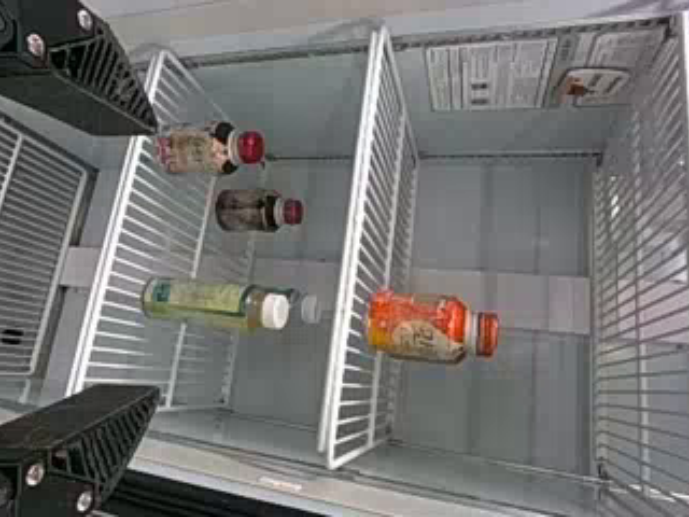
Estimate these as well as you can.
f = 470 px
Q: How much farther than the spot at 420,492 is the white cap @ 274,313 from the camera, in inches? Round it. Say it as you would aloud.
A: six inches
Q: Find the distance between the spot at 300,253 and the camera. [inches] Round it. Say it as you would aloud.
A: thirty-three inches
Q: Which of the spot at 160,70 and the spot at 104,171 is the camera farther from?
A: the spot at 104,171
Q: What's the distance from my viewpoint to the spot at 244,319, in inches? Round it. Say it as you would aloud.
A: twenty-one inches
Q: Is the spot at 229,371 at a shallower depth than the spot at 89,421?
A: no
Q: If you stretched a string from the spot at 89,421 straight to the white cap @ 274,313, how long would it be, in inches? Round it. Say it as you would aloud.
A: sixteen inches
